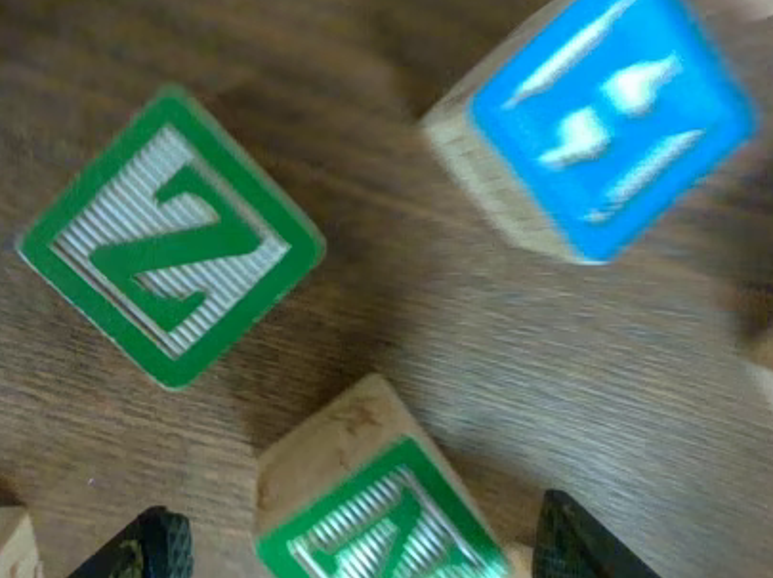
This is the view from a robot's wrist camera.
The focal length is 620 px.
Measured from the fingertips, the block @ [172, 243] is 0.050 m away.
